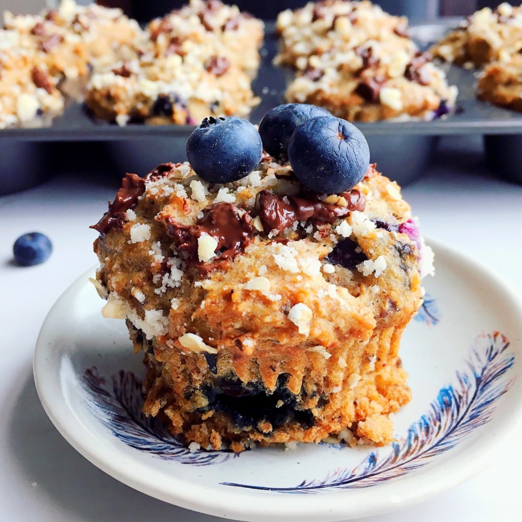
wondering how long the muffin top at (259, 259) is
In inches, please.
2.7
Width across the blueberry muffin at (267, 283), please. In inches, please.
2.7
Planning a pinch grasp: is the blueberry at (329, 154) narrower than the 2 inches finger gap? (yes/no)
Yes
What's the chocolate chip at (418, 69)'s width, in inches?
0.4
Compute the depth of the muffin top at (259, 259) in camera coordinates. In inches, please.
7.6
